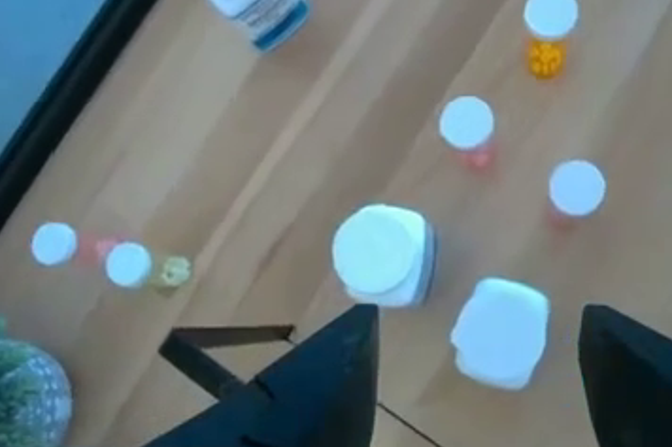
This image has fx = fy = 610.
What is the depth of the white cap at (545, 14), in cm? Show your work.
Actual size ≈ 2.8 cm
Opposite edges: (523, 14), (578, 14)
Apparent size = 578 − 523 = 55 px
Distance from the camera = focal length × actual size ÷ apparent size = 610 × 2.8 ÷ 55 = 31.1 cm
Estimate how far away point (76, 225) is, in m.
0.45
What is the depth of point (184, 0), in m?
0.47
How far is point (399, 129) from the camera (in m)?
0.42
